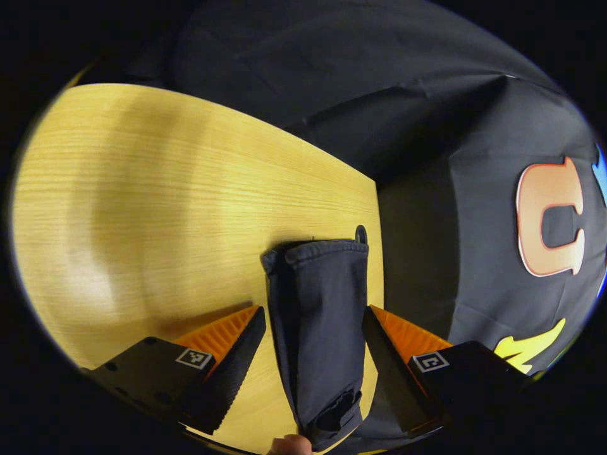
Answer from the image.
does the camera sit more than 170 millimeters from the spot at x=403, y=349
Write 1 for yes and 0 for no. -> 0
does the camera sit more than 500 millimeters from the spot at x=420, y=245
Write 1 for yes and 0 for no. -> 0
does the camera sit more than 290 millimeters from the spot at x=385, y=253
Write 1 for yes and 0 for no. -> 1
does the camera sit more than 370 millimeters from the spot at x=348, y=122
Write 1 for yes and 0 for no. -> 1
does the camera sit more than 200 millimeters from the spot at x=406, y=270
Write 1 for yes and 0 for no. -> 1
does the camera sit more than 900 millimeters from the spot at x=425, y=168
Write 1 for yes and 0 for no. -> 0
